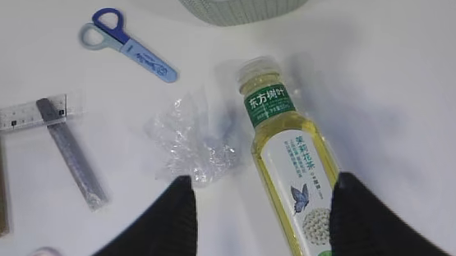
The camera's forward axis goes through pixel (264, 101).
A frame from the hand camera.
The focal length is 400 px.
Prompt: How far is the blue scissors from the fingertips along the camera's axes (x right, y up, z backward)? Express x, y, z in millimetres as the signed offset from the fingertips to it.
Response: (-143, 84, -305)

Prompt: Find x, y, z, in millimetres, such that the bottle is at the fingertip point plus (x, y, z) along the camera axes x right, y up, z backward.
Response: (23, -32, -195)

